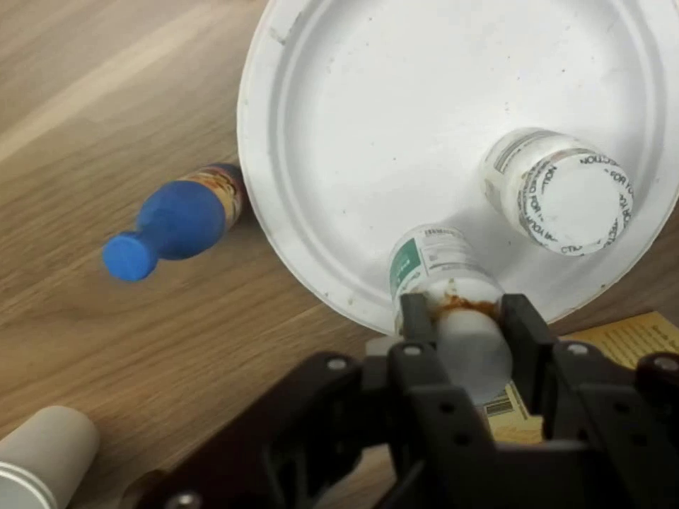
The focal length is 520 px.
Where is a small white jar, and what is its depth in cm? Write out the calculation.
Location: (577, 201)
Edges: (527, 237), (586, 144)
Size in the image = √((586 − 527)² + (237 − 144)²) = 110 px
True size ≈ 4.0 cm
Distance from the camera = focal length × true size ÷ size in the image = 520 × 4.0 ÷ 110 = 18.9 cm
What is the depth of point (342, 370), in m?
0.12
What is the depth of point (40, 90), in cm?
26.4
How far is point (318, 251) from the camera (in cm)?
27.0
